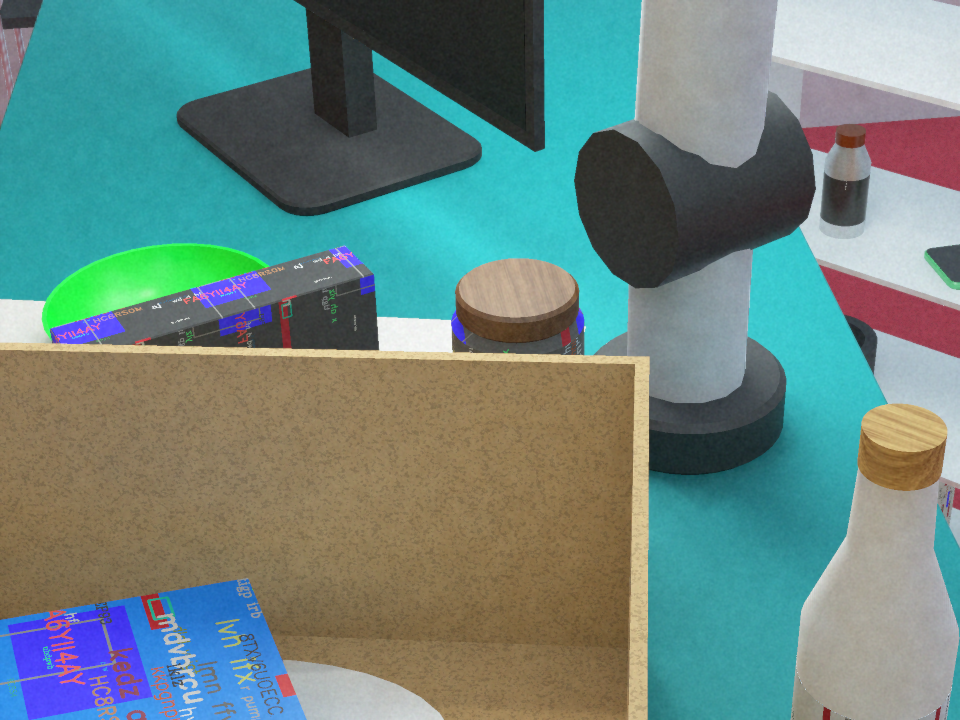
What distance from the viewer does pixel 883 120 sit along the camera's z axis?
11.414 ft

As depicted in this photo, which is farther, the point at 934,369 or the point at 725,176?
the point at 934,369

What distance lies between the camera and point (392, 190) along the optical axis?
4.219 feet

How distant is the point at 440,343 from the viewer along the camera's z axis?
1.112 meters

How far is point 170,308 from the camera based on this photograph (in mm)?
980

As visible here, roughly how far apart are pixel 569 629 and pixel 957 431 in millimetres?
1121

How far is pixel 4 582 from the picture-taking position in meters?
0.877

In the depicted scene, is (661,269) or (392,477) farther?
(661,269)

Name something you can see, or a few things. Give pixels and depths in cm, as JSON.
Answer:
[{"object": "monitor", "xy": [388, 132], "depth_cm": 135.2}]

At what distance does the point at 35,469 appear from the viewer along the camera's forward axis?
0.836m

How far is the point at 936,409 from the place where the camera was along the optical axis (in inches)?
75.39

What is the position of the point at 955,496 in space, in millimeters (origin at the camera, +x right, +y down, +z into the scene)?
(667, 191, 2462)

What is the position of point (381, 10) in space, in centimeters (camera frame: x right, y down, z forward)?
(-6.8, -24.1, 121.2)

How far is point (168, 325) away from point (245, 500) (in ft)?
0.547

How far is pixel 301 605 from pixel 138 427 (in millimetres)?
125

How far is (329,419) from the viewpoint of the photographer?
80.5cm

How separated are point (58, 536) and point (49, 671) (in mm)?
117

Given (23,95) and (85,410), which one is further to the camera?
(23,95)
